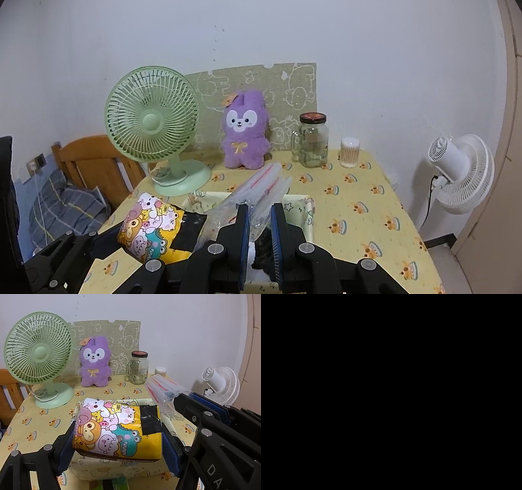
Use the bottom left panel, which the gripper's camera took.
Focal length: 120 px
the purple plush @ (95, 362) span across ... 12.3 cm
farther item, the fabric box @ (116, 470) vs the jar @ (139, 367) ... the jar
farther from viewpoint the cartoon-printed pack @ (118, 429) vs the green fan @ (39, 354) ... the green fan
